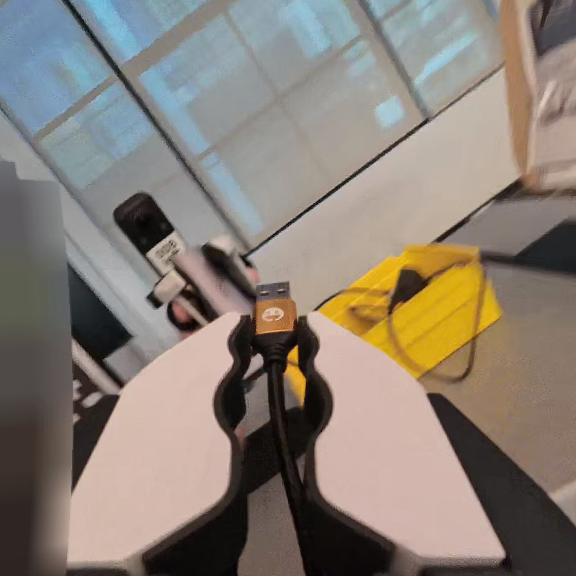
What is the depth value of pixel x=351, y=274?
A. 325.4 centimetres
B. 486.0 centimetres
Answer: A
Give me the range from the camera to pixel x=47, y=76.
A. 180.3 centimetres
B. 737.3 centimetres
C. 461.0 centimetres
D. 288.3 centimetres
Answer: D
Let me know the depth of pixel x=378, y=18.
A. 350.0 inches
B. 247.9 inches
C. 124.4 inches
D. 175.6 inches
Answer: C
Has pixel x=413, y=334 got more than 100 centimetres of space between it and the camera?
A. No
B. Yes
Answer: A
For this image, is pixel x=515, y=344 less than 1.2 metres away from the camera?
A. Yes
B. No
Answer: A
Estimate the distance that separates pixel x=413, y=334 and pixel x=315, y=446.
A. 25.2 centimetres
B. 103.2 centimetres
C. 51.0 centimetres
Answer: C
